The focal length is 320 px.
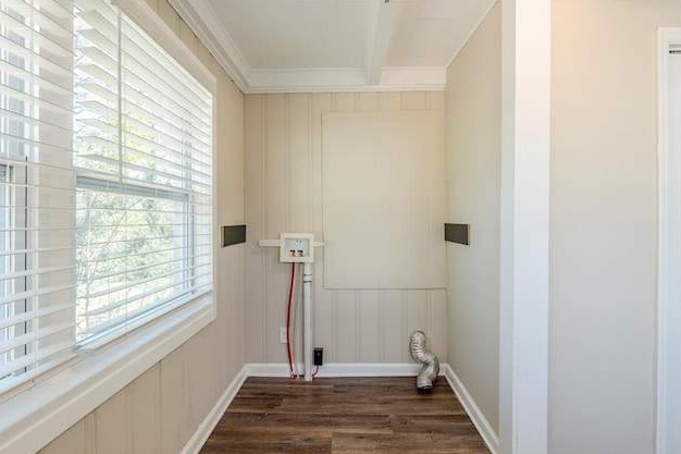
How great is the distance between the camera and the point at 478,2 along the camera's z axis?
1721 mm

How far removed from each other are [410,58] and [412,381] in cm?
238

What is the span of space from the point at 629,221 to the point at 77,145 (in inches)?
85.8

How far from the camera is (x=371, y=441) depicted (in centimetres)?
180

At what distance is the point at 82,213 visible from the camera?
3.45 ft

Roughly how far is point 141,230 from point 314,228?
1349 mm

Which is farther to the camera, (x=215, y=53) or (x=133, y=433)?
(x=215, y=53)

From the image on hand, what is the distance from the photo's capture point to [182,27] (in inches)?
63.2

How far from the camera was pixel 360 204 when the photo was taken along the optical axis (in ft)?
8.26

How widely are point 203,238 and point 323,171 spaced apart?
1.07m

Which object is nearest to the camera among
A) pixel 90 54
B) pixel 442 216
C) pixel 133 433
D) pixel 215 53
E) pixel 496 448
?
pixel 90 54

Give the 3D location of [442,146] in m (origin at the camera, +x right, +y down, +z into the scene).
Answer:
(0.80, -0.63, 2.51)

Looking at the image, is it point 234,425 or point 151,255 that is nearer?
point 151,255

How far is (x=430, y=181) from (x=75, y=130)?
2156 millimetres

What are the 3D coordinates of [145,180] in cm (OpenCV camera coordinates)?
(-83, -20, 135)

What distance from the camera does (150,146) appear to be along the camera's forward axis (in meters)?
1.35

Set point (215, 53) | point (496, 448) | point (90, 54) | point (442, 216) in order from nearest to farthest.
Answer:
1. point (90, 54)
2. point (496, 448)
3. point (215, 53)
4. point (442, 216)

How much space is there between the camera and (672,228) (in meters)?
1.42

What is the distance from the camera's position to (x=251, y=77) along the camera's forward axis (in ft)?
8.03

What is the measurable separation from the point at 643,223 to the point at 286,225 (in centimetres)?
209

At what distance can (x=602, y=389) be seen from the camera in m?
1.45

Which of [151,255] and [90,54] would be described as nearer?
[90,54]

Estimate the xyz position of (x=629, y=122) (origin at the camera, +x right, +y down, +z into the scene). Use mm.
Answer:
(1284, -464, 1431)
